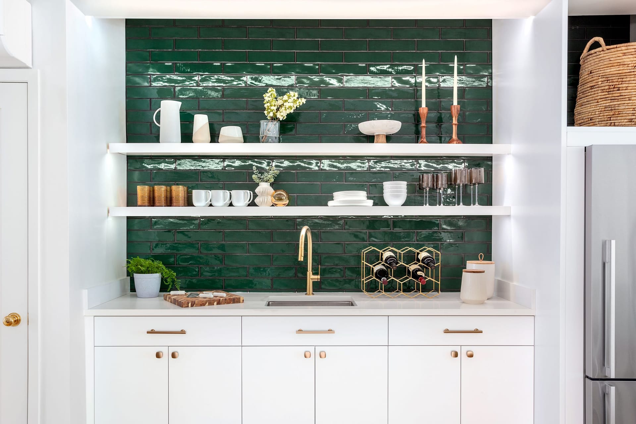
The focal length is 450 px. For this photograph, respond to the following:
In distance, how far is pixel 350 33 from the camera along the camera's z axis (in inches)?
126

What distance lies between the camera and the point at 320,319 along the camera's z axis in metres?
2.55

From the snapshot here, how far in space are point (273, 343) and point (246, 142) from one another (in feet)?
4.51

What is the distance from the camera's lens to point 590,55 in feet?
8.21

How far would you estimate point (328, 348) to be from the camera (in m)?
2.54

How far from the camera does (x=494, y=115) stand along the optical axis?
10.4 feet

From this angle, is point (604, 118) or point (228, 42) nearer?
point (604, 118)

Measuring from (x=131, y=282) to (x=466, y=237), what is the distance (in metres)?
2.41

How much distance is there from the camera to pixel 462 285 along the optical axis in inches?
110

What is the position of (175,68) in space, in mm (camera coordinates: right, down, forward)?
(-1012, -1024, 3199)

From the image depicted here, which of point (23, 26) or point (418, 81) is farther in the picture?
point (418, 81)

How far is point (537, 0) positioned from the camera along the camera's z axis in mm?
2490

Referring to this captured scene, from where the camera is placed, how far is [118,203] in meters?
3.05

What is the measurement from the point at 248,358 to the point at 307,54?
2.08 m

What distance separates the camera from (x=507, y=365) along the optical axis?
256cm

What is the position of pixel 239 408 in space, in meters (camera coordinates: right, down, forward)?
(-0.44, 1.11, 2.54)

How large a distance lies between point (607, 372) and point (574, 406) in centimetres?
25

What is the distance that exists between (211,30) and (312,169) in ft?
4.00

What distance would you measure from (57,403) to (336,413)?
4.94ft

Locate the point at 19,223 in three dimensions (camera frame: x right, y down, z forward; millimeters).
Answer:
(-1594, 61, 2402)

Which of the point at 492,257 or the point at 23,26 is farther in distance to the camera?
the point at 492,257
